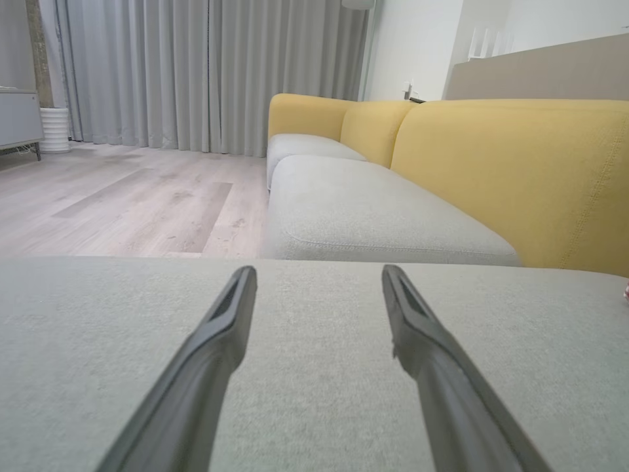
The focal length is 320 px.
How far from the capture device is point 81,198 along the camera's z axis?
5.560 feet

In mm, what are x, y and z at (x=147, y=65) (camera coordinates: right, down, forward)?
(-1631, -1661, 3140)

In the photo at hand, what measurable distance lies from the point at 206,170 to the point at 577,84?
238.9cm

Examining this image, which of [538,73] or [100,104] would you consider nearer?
[538,73]

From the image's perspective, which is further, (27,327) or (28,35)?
(28,35)

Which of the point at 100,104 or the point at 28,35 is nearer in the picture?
the point at 28,35

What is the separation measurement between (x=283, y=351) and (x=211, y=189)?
202.0 cm

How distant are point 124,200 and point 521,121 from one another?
1.819 metres

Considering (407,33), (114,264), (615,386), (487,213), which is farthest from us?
(407,33)

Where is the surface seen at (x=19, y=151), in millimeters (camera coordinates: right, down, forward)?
(-2366, -685, 2517)

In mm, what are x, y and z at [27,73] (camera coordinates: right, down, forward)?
(-2275, -1291, 2487)

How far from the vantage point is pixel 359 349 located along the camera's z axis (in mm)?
266

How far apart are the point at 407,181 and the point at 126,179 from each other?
1839mm

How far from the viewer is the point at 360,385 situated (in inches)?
9.11

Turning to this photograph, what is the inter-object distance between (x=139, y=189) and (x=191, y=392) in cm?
217.4

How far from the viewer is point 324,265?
43.9cm

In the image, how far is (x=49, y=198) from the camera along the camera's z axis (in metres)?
1.635

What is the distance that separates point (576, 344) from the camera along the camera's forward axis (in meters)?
0.300

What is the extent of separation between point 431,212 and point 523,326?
51.2 cm

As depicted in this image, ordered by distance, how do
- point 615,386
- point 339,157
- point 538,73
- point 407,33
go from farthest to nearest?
point 407,33, point 339,157, point 538,73, point 615,386

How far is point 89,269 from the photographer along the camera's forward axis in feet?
1.218

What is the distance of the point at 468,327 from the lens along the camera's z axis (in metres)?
0.310

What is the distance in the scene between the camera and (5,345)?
0.783 ft
